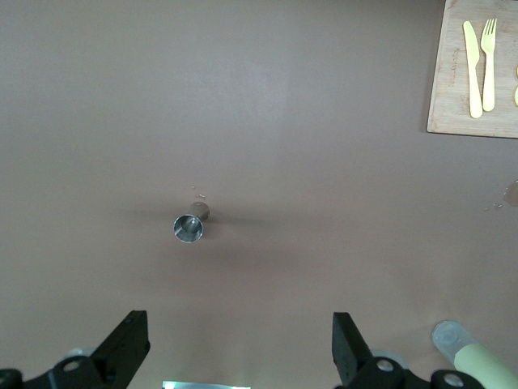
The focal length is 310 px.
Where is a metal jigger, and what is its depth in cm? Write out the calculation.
Location: (188, 224)
Edge pixels: (185, 215), (202, 232)
Span in the image = sqrt((202 - 185)**2 + (232 - 215)**2) = 24 px
Actual span ~ 4.1 cm
Depth = focal length * actual span / span in the image = 310 * 4.1 / 24 = 53.0 cm
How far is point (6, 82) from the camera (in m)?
0.560
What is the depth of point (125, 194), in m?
0.609
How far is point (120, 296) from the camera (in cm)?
65.0
